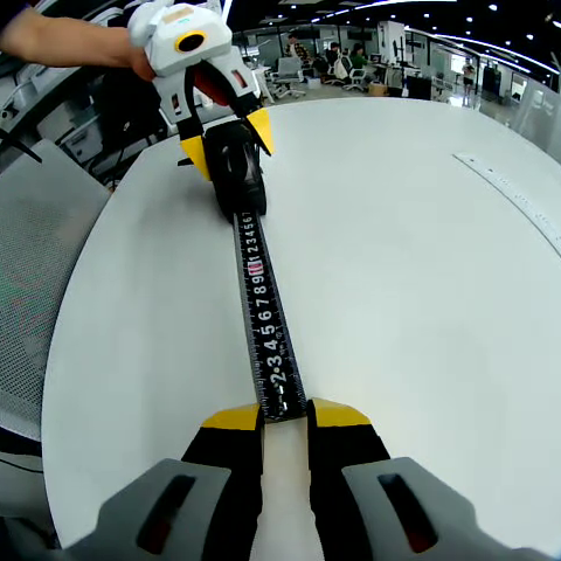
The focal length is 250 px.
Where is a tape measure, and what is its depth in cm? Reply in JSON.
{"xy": [277, 380], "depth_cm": 12.0}
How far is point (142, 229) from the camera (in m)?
0.26
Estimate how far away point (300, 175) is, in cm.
26.9
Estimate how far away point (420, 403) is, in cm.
11.4
